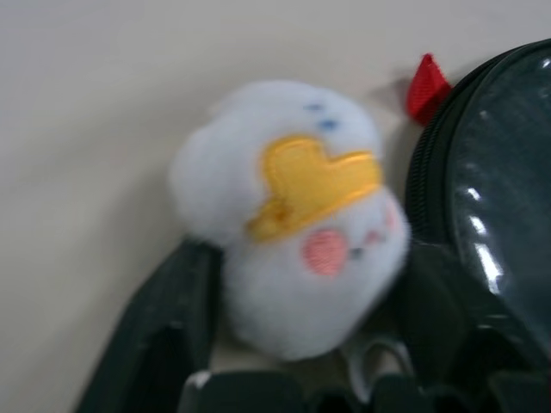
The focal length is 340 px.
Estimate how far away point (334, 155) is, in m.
0.079
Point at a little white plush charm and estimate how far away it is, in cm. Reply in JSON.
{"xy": [288, 216], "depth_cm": 7.5}
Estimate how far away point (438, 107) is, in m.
0.127
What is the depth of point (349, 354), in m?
0.091
